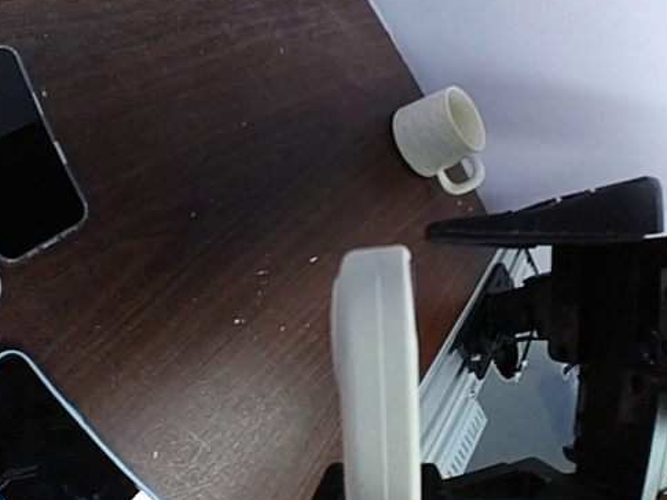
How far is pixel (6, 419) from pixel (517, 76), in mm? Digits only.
726
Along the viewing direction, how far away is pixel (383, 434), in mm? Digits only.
66
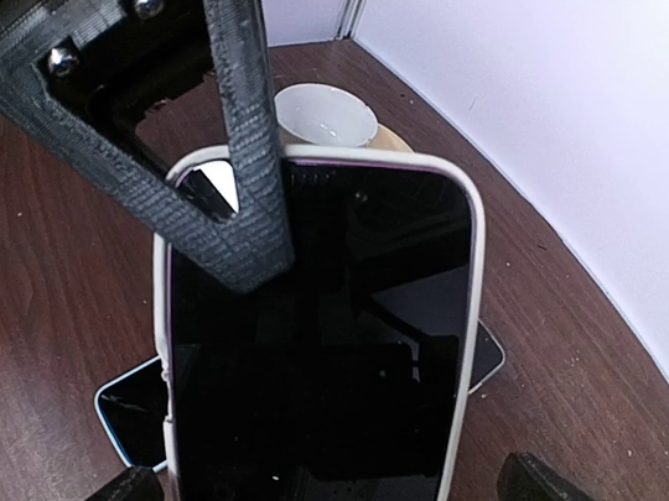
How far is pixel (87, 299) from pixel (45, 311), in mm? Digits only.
41
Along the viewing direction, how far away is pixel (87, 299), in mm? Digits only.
315
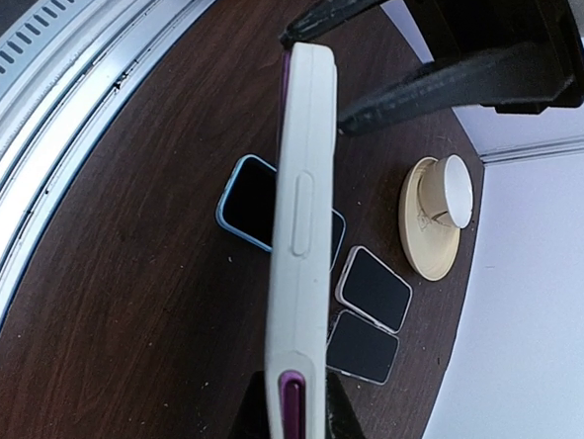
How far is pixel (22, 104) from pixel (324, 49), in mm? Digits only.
245
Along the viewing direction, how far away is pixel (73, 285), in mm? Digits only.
216
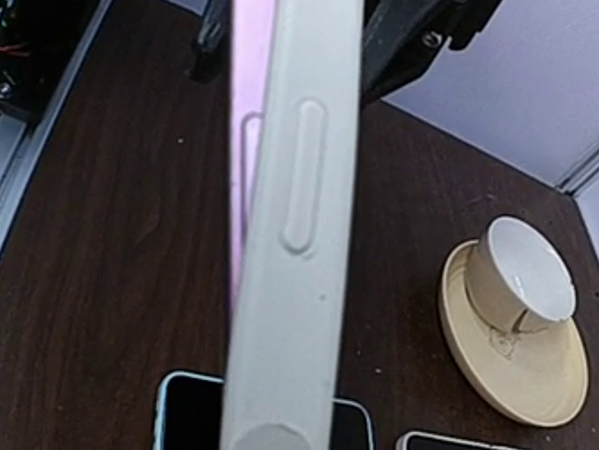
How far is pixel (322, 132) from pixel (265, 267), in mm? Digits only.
17
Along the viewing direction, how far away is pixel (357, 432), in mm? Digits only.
407
